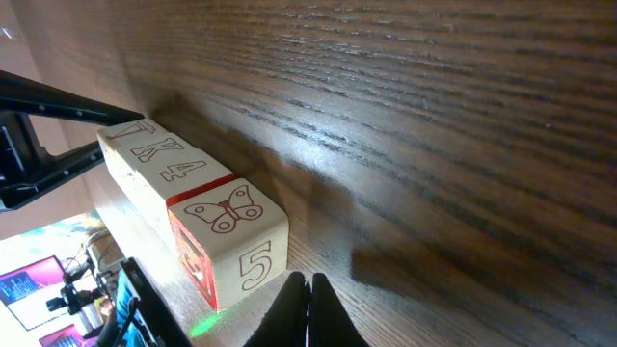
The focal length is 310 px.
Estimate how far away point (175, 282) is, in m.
0.304
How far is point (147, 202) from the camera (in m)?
0.125
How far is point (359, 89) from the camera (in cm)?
7.0
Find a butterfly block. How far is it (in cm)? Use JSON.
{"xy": [229, 223], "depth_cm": 10.1}
